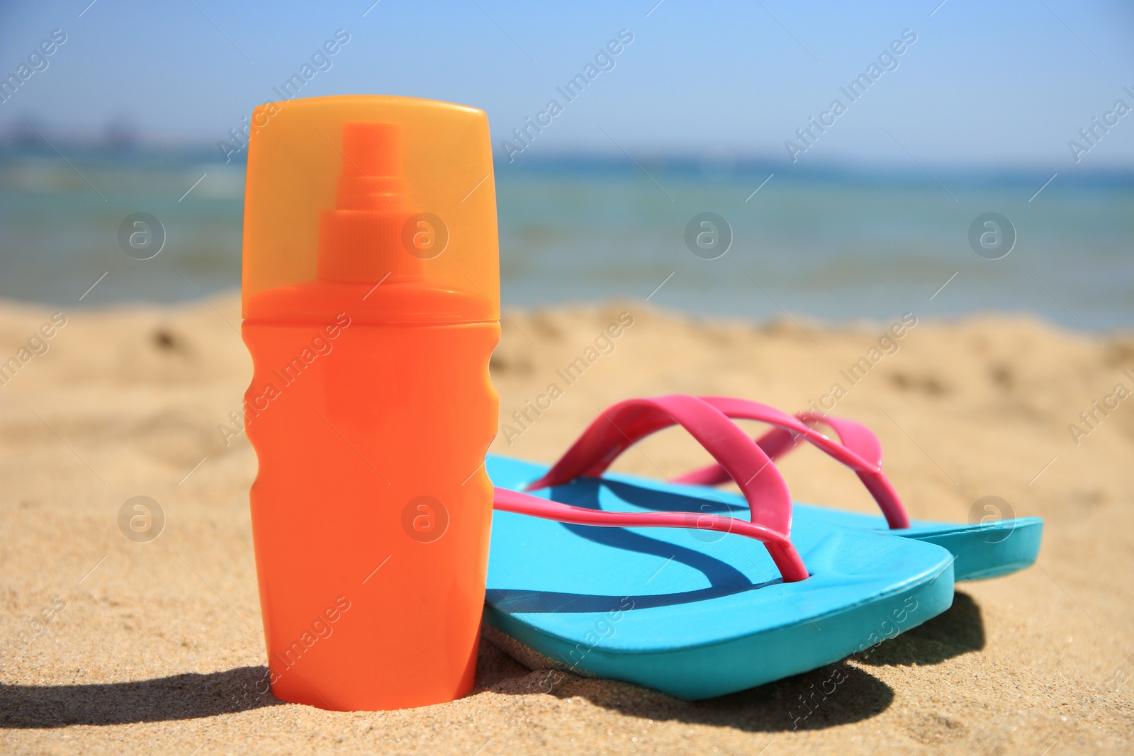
1. How far away from the viewer does the orange bottle cap at column 371, row 211 sit (inches)? Leave out the unit.
12.4
2. Please give distance of the turquoise flip flop at column 689, row 566 from the orange bottle cap at column 371, row 211. (Unit: inches) Leave out the unit.
6.2
3. Depth of the orange spray bottle at column 370, row 396 from the viewer (inches)? Leave out the unit.
12.7
4. Which object, the spray nozzle at column 368, row 210 or the turquoise flip flop at column 689, row 566, has more distance to the camera?
turquoise flip flop
